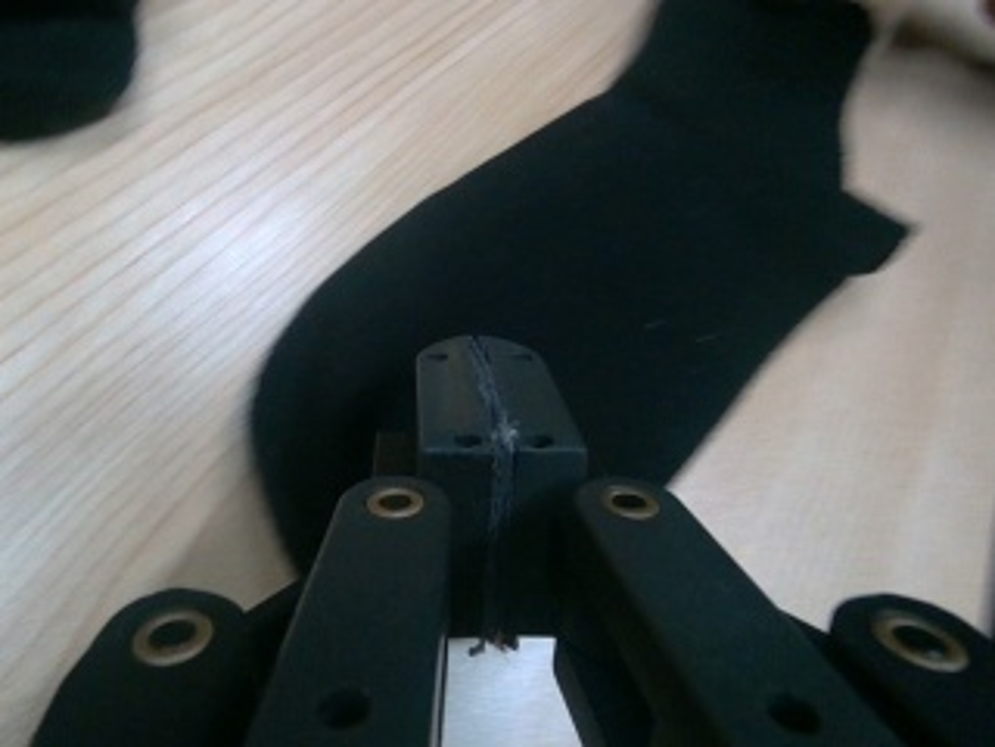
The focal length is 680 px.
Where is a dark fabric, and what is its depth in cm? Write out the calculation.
Location: (635, 247)
Opposite edges: (483, 167), (701, 435)
Span in pixels = sqrt((701 - 483)^2 + (435 - 167)^2) = 345 px
Actual span: about 8.2 cm
Depth = focal length * actual span / span in pixels = 680 * 8.2 / 345 = 16.2 cm
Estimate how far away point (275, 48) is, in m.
0.169
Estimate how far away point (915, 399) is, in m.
0.172
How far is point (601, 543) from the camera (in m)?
0.067
